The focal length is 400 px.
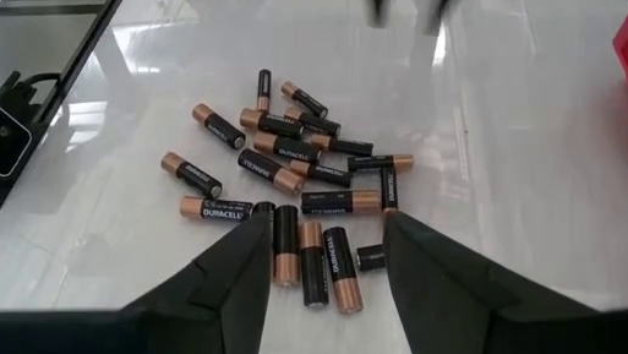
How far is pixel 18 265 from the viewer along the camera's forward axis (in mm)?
257

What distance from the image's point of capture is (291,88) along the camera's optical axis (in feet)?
1.00

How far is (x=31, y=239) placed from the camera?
0.874ft

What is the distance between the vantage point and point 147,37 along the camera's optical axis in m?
0.37

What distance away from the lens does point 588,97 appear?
0.29 metres

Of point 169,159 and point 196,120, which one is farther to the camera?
point 196,120

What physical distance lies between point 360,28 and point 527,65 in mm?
136

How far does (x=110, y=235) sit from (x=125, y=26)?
23.6 centimetres

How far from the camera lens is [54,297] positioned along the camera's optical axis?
24.3 centimetres

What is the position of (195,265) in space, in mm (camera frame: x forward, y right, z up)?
(73, -22, -16)

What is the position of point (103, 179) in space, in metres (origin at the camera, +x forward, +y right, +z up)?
(0.288, -0.158, -0.002)

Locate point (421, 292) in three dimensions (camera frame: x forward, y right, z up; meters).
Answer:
(0.086, 0.022, -0.024)

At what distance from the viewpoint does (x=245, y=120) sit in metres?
0.29

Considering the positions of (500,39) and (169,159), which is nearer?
(169,159)

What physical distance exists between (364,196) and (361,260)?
0.132 feet

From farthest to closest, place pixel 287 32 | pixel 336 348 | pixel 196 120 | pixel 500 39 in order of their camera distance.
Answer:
pixel 287 32 → pixel 500 39 → pixel 196 120 → pixel 336 348

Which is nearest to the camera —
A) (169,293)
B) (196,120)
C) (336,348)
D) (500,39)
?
(169,293)

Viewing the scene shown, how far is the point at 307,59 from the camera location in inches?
13.18

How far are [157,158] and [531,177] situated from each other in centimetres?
25.9

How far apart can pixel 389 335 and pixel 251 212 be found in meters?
0.11

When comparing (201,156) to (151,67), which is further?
(151,67)

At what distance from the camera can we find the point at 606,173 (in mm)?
257

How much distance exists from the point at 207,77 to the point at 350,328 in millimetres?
232
